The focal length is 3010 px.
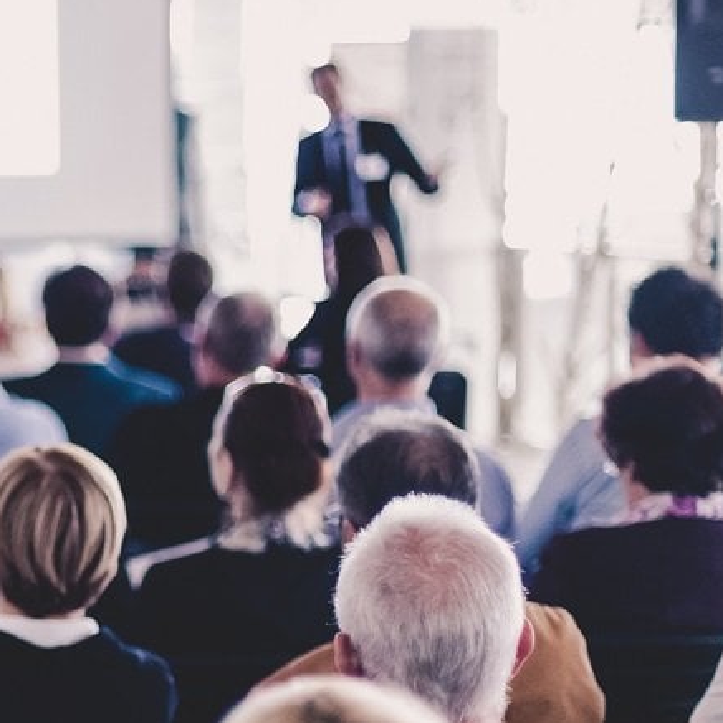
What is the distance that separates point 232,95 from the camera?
1910cm

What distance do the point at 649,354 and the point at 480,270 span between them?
1073 cm

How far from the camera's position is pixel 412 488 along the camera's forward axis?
16.2 ft

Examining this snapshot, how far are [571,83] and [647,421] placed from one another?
11.5 meters

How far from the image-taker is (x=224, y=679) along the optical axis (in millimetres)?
4907

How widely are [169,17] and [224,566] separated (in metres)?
4.93

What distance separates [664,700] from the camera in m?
4.80

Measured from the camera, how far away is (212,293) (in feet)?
34.0

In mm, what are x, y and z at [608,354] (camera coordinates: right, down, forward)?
(1309, -35, 15967)

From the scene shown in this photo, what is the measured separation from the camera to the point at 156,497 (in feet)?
24.6

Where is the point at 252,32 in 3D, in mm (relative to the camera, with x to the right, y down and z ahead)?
(-698, -2105, 19241)

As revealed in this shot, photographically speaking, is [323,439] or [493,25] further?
[493,25]

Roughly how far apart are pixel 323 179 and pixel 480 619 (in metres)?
11.2

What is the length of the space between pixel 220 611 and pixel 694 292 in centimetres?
262

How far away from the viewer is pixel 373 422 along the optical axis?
5102 millimetres

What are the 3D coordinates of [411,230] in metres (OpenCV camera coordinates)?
(0.30, -0.79, 18.13)

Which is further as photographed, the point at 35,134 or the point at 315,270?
the point at 315,270

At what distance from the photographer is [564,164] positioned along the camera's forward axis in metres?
17.2

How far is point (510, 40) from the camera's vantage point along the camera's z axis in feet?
54.6

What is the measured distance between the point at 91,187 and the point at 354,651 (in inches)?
282

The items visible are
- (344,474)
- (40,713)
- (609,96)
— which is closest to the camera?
(40,713)

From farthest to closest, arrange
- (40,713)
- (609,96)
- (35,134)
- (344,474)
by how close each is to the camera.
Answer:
1. (609,96)
2. (35,134)
3. (344,474)
4. (40,713)

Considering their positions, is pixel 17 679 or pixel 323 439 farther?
pixel 323 439
